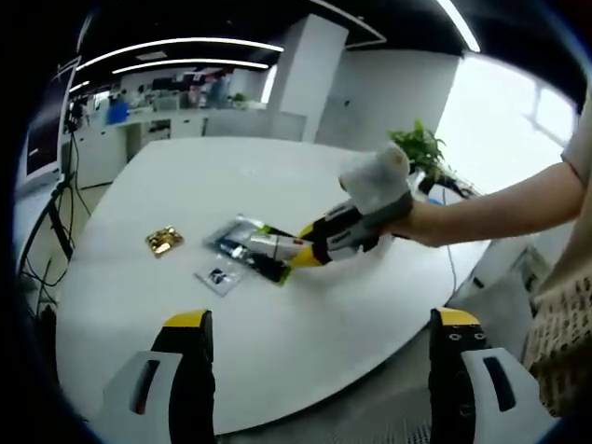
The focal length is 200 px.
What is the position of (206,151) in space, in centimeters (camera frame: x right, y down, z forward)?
(-37.8, -29.2, 72.9)

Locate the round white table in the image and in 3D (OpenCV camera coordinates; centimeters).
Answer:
(304, 315), at (0.9, 12.5, 24.4)

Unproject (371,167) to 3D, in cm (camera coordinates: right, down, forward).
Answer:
(7.0, -5.2, 17.1)

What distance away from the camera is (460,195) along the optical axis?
3.309 feet

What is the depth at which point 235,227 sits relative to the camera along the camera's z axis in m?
0.367

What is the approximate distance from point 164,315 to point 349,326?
250 mm

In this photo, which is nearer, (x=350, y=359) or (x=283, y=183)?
(x=350, y=359)

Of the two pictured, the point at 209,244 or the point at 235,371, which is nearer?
the point at 235,371

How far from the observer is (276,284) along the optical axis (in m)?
0.280

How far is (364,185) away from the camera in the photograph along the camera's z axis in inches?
7.18

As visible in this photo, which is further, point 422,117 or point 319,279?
point 422,117

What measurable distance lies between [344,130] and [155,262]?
325.6cm

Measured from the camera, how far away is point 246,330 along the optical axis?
21.0 cm

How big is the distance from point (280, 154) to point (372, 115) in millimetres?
2335

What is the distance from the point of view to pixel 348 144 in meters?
2.941

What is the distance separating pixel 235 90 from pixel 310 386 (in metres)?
6.173

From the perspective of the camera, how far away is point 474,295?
0.234 metres

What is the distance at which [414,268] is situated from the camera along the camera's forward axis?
37.0cm
